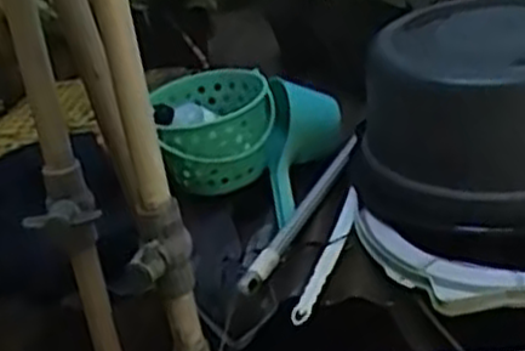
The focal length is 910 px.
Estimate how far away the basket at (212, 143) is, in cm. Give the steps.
Endpoints: (212, 69), (212, 196)
Physical size ≈ 18.5 cm
Size in the image = 196 - 69 = 127 px
Distance from the camera = focal length · physical size / size in the image = 910 · 18.5 / 127 = 132.6 cm
